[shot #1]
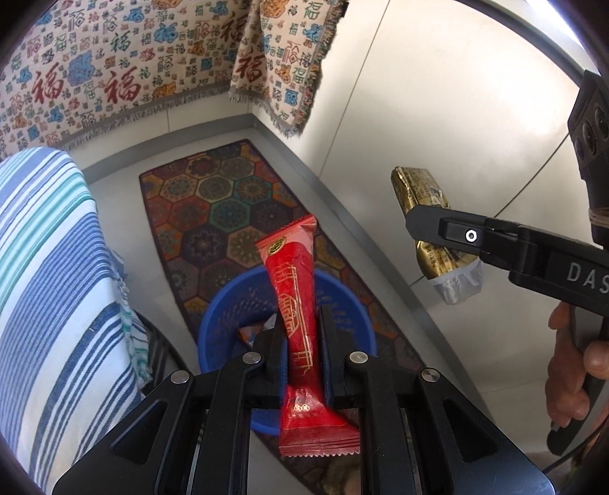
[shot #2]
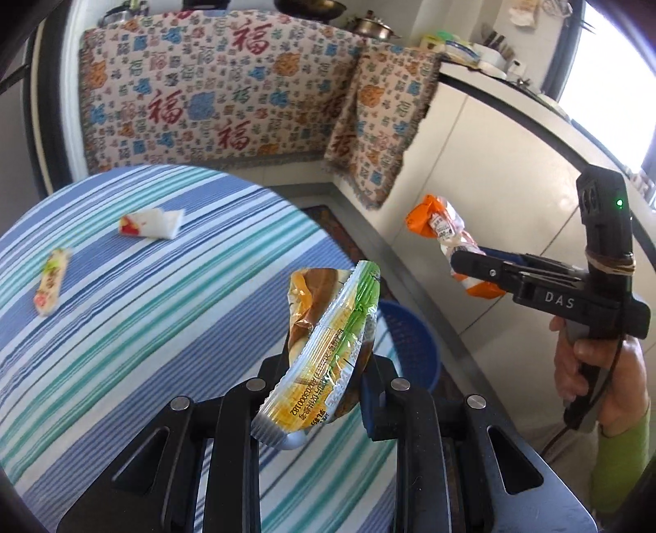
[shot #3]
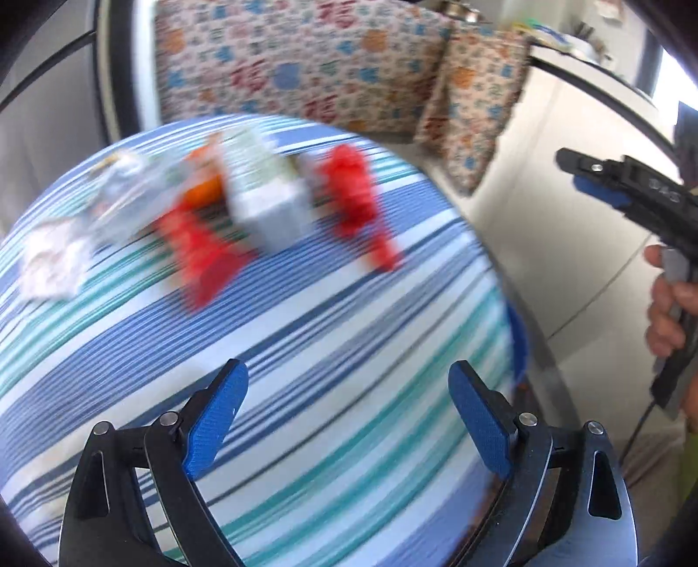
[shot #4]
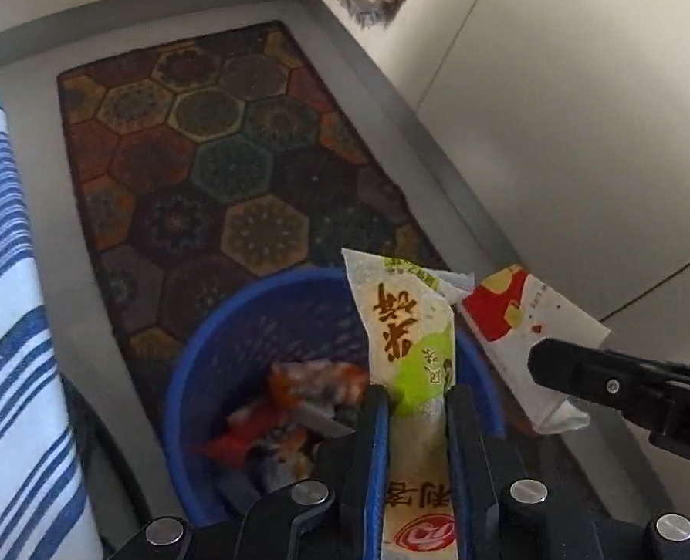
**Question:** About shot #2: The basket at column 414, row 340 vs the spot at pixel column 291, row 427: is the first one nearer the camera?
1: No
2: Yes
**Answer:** 1

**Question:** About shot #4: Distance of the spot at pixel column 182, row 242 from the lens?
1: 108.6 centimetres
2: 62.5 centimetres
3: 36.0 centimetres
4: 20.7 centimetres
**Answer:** 2

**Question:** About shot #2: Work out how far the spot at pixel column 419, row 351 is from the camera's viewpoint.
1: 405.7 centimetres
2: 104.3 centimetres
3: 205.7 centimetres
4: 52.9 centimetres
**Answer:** 4

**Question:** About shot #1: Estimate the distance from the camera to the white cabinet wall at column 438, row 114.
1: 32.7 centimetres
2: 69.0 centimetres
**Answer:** 1

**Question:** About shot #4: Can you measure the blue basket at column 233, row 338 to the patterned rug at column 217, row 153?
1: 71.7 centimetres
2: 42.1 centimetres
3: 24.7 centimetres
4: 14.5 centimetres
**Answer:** 2

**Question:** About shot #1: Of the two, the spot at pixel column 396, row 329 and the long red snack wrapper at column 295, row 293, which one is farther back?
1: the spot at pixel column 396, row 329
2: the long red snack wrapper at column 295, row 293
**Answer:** 1

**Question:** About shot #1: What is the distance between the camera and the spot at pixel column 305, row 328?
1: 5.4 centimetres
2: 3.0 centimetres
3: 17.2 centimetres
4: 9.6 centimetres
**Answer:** 4

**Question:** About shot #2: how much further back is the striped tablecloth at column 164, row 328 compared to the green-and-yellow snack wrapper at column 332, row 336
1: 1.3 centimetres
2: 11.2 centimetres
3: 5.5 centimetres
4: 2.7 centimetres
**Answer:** 2

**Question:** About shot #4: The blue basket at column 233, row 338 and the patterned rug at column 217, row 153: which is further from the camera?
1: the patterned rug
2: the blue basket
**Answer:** 1

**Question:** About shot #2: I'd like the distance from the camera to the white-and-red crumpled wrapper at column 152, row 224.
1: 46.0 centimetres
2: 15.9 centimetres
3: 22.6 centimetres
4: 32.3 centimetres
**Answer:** 3

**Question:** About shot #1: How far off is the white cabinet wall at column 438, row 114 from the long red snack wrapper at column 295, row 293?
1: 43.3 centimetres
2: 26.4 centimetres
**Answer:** 1

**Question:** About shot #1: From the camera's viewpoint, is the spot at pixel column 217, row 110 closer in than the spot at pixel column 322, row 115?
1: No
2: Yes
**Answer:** 1

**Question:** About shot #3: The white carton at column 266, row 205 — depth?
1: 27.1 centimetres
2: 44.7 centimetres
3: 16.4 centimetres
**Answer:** 3

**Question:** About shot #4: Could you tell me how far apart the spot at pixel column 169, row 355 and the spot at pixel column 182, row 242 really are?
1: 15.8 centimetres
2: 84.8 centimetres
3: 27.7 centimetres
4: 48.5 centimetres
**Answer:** 1

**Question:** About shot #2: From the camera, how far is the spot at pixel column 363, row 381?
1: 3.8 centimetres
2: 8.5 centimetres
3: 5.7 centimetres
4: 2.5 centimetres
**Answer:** 2

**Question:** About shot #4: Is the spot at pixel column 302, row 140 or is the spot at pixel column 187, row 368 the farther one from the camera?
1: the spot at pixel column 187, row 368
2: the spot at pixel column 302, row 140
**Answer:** 2

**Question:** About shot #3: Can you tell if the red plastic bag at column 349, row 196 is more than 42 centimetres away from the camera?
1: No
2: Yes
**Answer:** 1

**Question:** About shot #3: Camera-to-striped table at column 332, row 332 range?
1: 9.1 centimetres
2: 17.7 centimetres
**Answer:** 2

